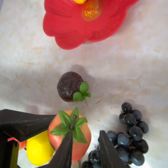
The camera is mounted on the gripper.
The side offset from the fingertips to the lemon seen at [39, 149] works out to 9.2 cm left.
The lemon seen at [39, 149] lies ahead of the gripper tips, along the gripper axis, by 5.2 cm.
